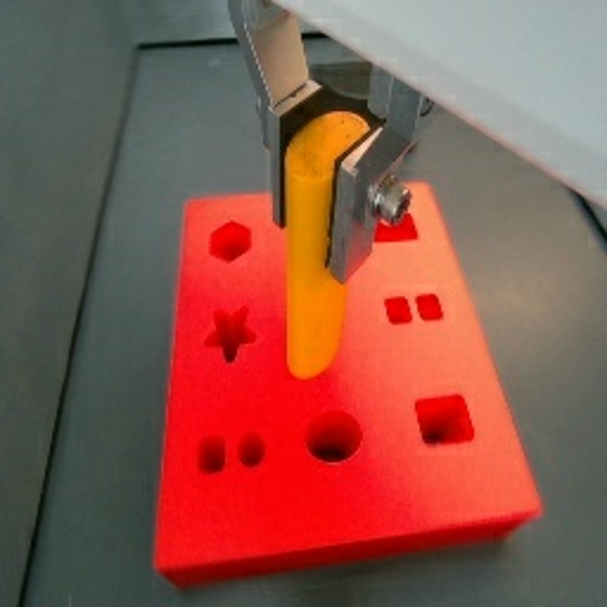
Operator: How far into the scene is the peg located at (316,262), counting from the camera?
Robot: About 14.4 cm.
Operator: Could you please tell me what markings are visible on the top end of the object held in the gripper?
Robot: Small dark specks
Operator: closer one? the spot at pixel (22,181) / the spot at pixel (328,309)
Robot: The spot at pixel (328,309).
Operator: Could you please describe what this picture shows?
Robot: A metal gripper holds an upright yellow-orange peg above a red block with variously shaped holes, which rests on a dark grey surface.
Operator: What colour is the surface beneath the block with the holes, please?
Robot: Dark grey
